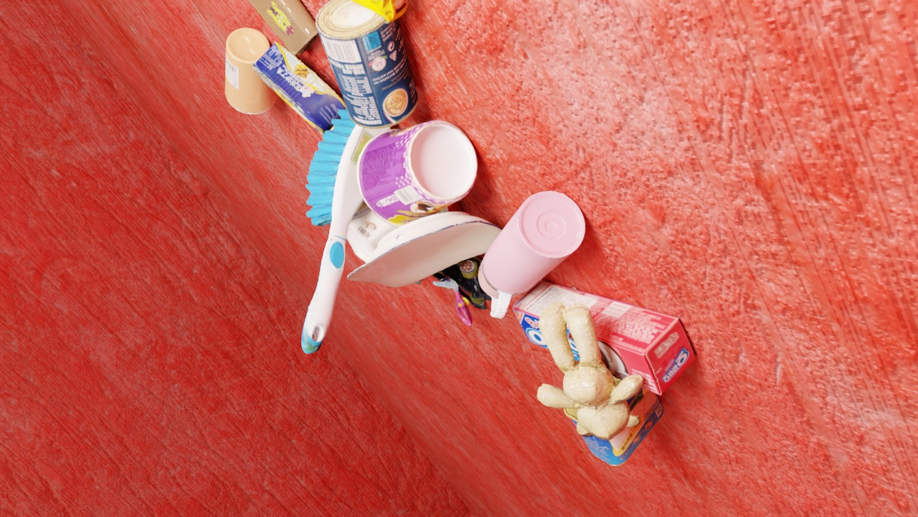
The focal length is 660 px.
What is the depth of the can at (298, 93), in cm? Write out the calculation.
Edges: (264, 53), (333, 118)
Actual size parallel to the image plane ≈ 12.5 cm
Size in pixels = sqrt((333 - 264)^2 + (118 - 53)^2) = 95 px
Depth = focal length * actual size / size in pixels = 660 * 12.5 / 95 = 86.8 cm
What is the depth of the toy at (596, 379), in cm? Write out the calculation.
Edges: (545, 309), (637, 425)
Actual size parallel to the image plane ≈ 14.3 cm
Size in pixels = sqrt((637 - 545)^2 + (425 - 309)^2) = 148 px
Depth = focal length * actual size / size in pixels = 660 * 14.3 / 148 = 63.8 cm
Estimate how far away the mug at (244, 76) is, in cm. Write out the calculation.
Edges: (251, 28), (251, 114)
Actual size parallel to the image plane ≈ 12.7 cm
Size in pixels = 114 - 28 = 86 px
Depth = focal length * actual size / size in pixels = 660 * 12.7 / 86 = 97.5 cm
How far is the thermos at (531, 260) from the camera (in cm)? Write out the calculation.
Edges: (481, 289), (575, 203)
Actual size parallel to the image plane ≈ 13.3 cm
Size in pixels = sqrt((575 - 481)^2 + (289 - 203)^2) = 127 px
Depth = focal length * actual size / size in pixels = 660 * 13.3 / 127 = 69.1 cm
